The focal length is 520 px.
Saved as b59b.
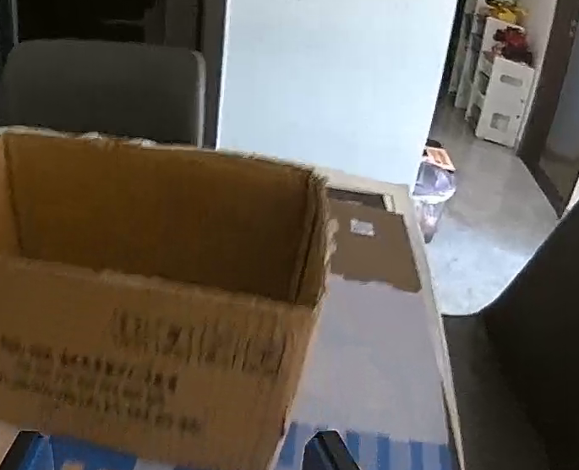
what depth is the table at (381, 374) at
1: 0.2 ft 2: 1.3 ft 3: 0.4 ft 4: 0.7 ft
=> 2
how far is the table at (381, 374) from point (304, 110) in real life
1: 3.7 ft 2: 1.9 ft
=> 1
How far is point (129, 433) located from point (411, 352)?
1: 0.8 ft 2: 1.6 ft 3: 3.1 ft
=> 1
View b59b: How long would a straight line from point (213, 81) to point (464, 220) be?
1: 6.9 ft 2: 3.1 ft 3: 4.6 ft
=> 3
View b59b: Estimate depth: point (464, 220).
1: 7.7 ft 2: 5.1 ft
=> 1
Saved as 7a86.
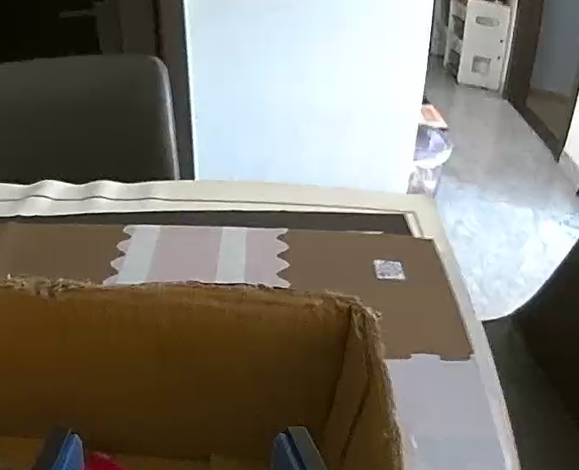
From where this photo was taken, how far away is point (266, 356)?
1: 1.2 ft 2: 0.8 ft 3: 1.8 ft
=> 2
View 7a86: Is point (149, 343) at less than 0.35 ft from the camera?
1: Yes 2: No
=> 2
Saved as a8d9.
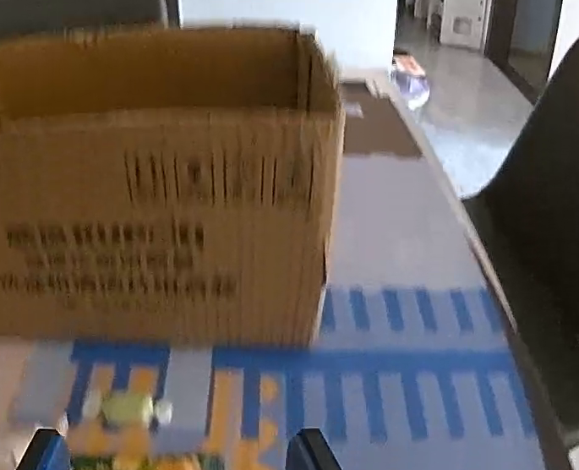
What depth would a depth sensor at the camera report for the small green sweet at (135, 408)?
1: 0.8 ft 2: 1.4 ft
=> 1
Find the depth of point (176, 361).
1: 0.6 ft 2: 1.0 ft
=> 2
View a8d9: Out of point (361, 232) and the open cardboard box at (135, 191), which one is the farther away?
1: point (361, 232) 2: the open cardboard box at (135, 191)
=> 1
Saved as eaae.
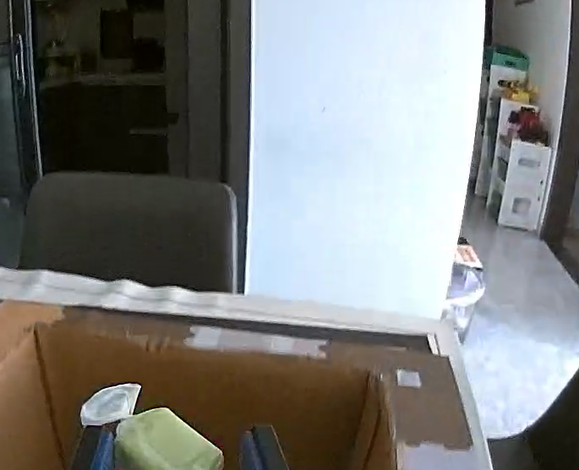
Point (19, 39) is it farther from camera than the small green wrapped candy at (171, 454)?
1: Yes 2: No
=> 1
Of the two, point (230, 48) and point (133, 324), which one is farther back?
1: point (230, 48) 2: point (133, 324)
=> 1
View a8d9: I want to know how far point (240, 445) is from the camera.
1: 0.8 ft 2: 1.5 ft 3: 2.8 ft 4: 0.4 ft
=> 1
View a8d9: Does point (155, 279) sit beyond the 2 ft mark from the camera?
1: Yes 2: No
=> 2
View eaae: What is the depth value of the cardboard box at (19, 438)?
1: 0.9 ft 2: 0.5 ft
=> 1
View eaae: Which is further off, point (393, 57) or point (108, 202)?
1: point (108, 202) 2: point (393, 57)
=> 2
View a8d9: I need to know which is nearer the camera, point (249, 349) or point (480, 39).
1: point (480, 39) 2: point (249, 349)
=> 2
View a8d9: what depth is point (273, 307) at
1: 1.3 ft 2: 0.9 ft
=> 2
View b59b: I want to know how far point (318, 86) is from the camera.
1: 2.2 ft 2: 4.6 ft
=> 2
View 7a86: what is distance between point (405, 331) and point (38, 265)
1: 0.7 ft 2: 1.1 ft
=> 2
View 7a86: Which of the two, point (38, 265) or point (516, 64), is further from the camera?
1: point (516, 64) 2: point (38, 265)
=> 1
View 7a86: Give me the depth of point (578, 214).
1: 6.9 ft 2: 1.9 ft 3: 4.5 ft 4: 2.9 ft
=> 1
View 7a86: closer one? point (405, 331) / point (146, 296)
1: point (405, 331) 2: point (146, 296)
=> 2
